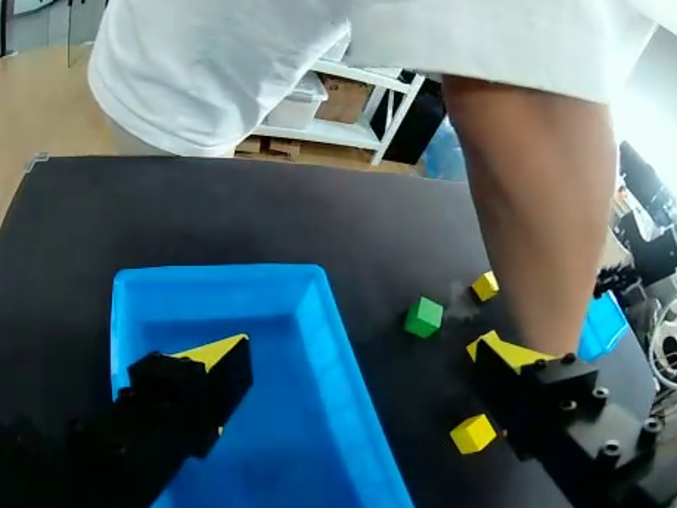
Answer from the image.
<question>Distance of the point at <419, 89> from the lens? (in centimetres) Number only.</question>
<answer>152.8</answer>
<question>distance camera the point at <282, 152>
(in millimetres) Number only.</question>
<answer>1577</answer>
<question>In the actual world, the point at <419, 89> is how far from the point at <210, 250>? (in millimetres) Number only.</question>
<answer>1637</answer>
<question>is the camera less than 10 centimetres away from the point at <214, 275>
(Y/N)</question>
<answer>N</answer>
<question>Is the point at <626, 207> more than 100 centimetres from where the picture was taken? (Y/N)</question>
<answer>Y</answer>
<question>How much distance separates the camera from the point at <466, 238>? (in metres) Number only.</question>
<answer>0.487</answer>
